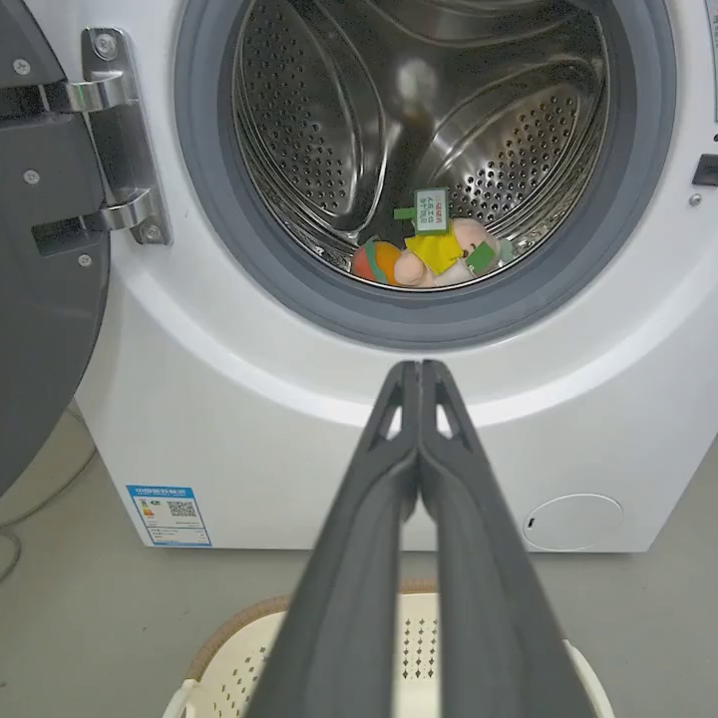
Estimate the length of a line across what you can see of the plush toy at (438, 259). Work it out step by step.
Real size ≈ 12.2 cm
Endpoints: (393, 277), (495, 237)
Apparent size = √((495 - 393)² + (277 - 237)²) = 110 px
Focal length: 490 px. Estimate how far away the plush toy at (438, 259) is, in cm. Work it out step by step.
Distance = focal length × real size / apparent size = 490 × 12.2 / 110 = 54.3 cm
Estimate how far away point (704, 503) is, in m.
0.711
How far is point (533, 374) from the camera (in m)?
0.455
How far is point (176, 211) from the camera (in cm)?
36.1
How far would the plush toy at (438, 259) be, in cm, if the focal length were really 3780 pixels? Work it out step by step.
Distance = focal length × real size / apparent size = 3780 × 12.2 / 110 = 419.2 cm
